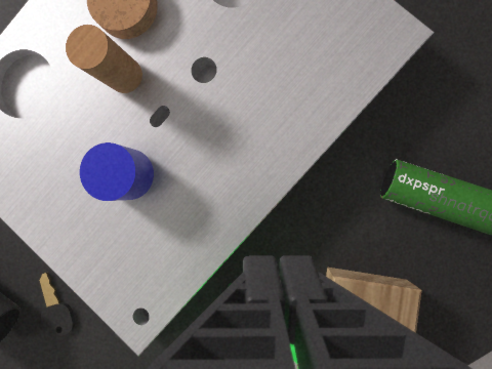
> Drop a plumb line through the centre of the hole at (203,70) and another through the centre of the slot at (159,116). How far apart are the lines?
About 3.2 cm.
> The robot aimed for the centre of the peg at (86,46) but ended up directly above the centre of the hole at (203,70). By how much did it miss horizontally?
About 4.1 cm.
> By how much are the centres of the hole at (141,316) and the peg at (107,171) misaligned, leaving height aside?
About 7.2 cm.
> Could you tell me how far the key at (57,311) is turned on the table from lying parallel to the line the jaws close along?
About 74 degrees.
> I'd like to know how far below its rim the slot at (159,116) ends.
About 1.2 cm.
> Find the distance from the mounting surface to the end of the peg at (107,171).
About 2.7 cm.
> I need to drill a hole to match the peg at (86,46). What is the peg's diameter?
About 1.8 cm.
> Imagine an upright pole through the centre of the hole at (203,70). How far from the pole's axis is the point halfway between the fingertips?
About 9.3 cm.
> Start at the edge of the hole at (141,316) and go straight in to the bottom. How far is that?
About 1.4 cm.
